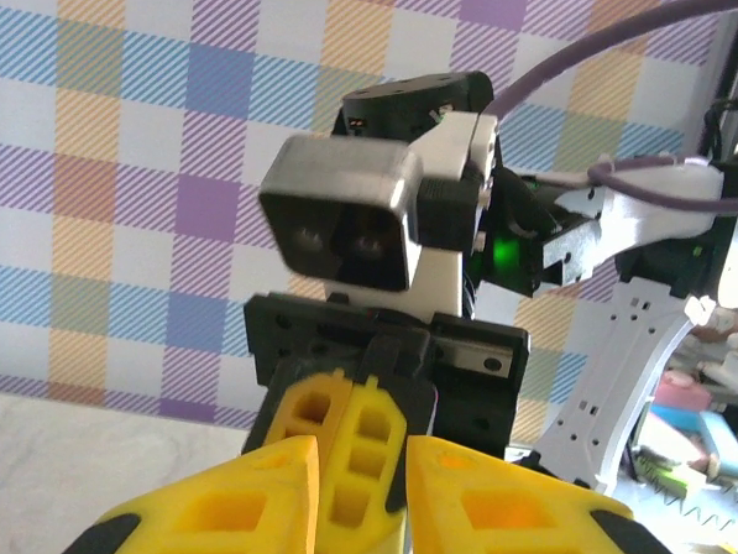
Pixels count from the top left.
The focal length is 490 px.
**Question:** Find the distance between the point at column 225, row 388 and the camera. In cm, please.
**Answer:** 75.9 centimeters from the camera.

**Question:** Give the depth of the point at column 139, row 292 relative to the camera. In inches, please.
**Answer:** It's about 28.4 inches away.

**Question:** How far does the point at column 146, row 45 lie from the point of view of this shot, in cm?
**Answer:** Approximately 64.7 centimeters.

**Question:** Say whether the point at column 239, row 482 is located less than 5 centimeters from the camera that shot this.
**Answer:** No

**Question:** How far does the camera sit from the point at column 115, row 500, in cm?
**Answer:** The camera is 51.1 centimeters from the point at column 115, row 500.

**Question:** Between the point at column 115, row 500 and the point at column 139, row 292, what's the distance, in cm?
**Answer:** Just about 31.2 centimeters.

